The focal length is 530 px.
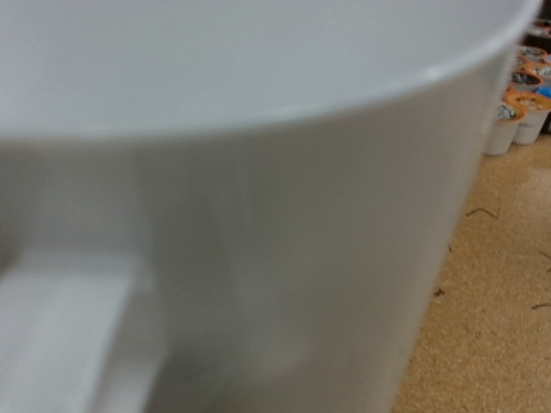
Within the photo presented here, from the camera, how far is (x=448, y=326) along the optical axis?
14.18 inches

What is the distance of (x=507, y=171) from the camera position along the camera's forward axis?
0.527 meters

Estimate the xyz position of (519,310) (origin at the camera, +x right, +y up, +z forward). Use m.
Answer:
(0.165, -0.074, 0.373)

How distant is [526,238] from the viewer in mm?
440

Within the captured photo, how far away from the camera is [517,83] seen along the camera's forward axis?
23.87 inches

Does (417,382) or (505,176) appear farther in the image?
(505,176)

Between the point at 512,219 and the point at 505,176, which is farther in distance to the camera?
the point at 505,176

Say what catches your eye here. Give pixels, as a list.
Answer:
- cup (259, 224)

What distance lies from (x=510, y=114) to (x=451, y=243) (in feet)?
0.622

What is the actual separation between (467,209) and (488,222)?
2.3 cm

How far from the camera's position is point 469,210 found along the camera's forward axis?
0.471 meters

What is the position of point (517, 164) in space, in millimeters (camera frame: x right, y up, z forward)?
(236, 42, 538)

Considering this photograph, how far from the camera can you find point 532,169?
531 mm

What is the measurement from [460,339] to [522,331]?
0.045 m

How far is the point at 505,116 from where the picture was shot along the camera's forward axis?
0.537m

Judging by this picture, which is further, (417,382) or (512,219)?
(512,219)

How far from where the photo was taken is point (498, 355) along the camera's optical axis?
1.120 feet

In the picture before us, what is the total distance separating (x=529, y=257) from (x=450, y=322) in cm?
10.7
